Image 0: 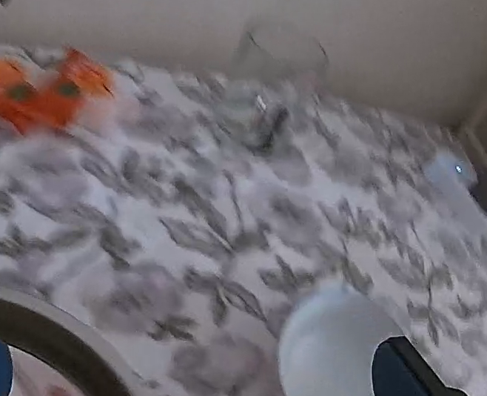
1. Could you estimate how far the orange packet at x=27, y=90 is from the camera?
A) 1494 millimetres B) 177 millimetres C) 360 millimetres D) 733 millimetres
C
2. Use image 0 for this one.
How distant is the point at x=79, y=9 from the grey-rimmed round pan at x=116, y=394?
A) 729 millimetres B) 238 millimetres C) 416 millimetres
C
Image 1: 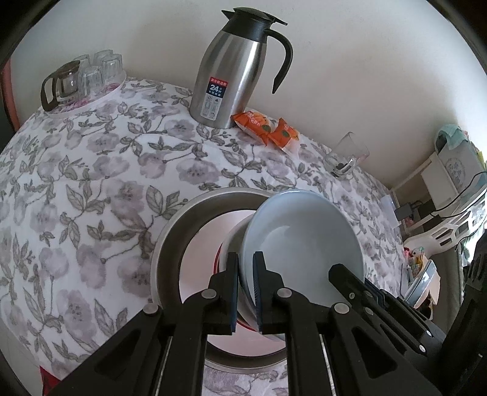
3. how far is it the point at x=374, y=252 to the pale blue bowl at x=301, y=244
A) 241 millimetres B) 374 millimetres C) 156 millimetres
B
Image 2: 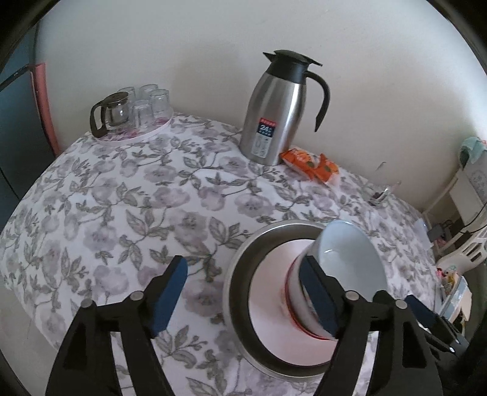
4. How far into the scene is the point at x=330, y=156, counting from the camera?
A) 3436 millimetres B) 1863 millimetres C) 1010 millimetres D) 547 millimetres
D
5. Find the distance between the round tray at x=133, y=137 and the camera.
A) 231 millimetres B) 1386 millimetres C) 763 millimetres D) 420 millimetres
D
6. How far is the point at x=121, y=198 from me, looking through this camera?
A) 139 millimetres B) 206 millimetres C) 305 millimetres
C
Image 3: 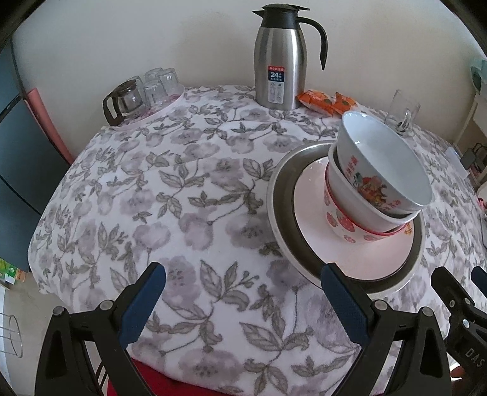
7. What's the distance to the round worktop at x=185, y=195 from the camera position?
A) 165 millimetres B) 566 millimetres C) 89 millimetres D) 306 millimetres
D
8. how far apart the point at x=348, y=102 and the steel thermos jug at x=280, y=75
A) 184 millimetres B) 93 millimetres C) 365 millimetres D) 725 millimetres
A
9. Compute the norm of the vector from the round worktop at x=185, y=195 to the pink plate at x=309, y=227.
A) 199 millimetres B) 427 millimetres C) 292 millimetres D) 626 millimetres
A
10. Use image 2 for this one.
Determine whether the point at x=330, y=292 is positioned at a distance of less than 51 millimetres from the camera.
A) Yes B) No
B
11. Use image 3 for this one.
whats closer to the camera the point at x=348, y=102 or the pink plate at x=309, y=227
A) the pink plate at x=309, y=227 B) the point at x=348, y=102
A
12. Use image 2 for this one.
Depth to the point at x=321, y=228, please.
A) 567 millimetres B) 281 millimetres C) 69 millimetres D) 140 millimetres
B
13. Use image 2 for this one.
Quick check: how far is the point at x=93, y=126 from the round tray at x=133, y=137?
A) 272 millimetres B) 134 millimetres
B
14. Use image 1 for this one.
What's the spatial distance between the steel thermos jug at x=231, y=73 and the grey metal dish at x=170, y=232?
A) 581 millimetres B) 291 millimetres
B
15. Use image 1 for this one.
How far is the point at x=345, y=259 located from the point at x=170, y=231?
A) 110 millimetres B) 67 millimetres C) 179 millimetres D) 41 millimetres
C
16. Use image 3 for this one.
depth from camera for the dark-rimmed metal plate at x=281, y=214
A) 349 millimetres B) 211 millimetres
B
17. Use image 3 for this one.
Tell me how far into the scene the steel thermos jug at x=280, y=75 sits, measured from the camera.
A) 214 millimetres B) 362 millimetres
B
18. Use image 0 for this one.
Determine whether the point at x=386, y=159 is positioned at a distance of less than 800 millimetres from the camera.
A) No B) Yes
B
